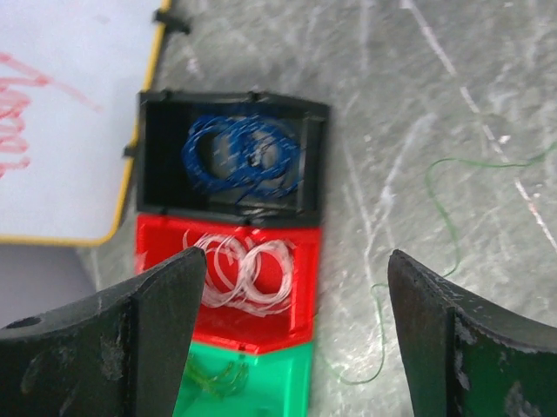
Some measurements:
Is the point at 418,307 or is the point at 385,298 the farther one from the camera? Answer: the point at 385,298
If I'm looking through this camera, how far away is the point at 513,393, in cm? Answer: about 5.5 cm
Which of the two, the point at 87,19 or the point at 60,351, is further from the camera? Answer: the point at 87,19
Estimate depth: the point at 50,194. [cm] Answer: about 42.2 cm
